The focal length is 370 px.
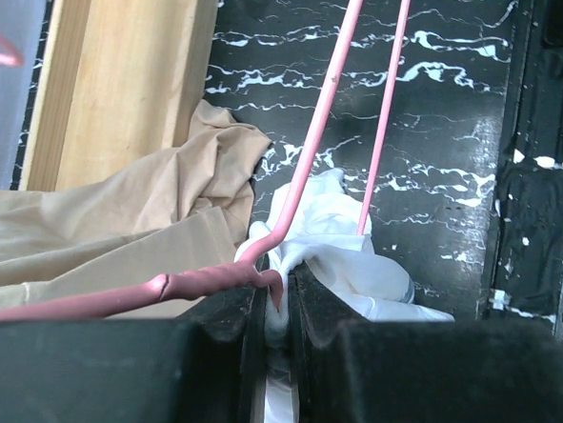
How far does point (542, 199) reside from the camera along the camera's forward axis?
403 mm

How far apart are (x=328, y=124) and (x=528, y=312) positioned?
1.018 ft

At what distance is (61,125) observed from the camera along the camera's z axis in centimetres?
56.3

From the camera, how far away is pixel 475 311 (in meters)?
0.410

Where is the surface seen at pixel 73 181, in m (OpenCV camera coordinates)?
(-0.313, -0.045, 0.559)

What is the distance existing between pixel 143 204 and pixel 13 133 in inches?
13.78

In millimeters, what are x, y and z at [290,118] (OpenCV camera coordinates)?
(11, -121, 484)

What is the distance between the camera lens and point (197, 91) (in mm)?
507

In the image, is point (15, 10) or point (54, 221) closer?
point (54, 221)

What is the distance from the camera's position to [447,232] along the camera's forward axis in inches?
16.70

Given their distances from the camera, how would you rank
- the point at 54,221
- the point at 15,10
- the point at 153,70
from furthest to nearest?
the point at 15,10 → the point at 153,70 → the point at 54,221

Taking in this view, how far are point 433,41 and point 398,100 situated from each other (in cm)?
8.2

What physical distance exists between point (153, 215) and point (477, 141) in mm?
370

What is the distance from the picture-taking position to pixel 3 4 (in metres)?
0.576

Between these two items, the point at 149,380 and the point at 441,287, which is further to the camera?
the point at 441,287

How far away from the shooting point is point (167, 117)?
474 millimetres

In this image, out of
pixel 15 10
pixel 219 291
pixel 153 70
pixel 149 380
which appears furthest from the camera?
pixel 15 10

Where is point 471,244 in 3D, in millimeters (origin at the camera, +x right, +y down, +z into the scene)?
(213, 37, 416)

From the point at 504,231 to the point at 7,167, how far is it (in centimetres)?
72.7

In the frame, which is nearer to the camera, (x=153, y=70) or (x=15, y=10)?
(x=153, y=70)

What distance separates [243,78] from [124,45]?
0.204m

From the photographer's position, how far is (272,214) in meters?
0.472

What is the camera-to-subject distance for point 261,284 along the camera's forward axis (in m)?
0.103
